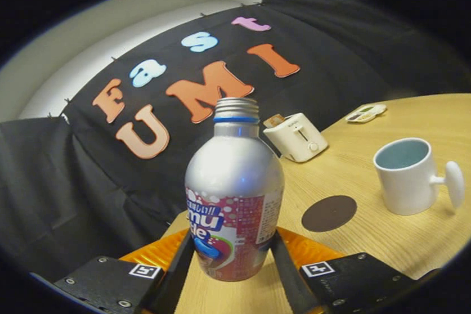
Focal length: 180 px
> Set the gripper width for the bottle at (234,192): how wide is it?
5.8 cm
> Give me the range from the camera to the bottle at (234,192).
9.4 cm
